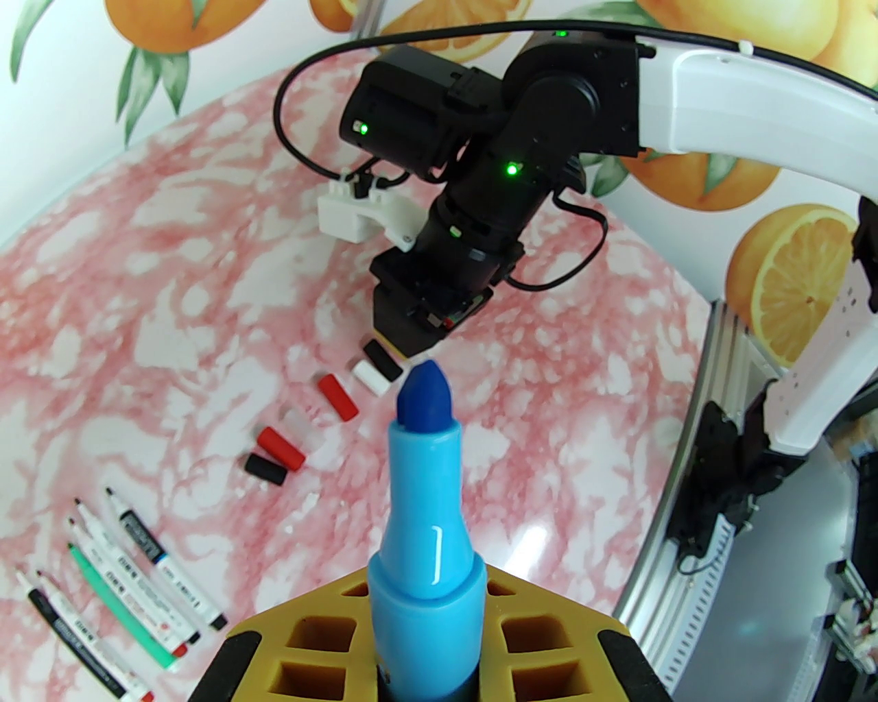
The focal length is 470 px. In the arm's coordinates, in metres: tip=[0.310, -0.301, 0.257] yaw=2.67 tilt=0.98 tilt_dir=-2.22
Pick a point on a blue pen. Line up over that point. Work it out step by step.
Blue pen: at (425, 506)
Going straight down, the gripper lands at: (316, 572)
Error right in the image ≈ -0.011 m, ignoring height (the point only appears right of the landing spot because of the viewpoint)
Error up in the image ≈ 0.006 m
Image right, in the arm's axes = (cos(yaw), sin(yaw)) = (cos(2.67), sin(2.67)) = (-0.891, 0.454)
Image up, in the arm's axes = (-sin(yaw), cos(yaw)) = (-0.454, -0.891)
Move = error right × image right + error up × image up = -0.011 × (-0.891, 0.454) + 0.006 × (-0.454, -0.891) = (0.007, -0.010) m
Goal = tip + move = (0.310, -0.301) + (0.007, -0.010) = (0.317, -0.311) m
Distance to move = √(0.007² + (-0.010)²) = 0.012 m
Lined up before moving (within 0.02 m)? 0.012 < 0.02, so yes
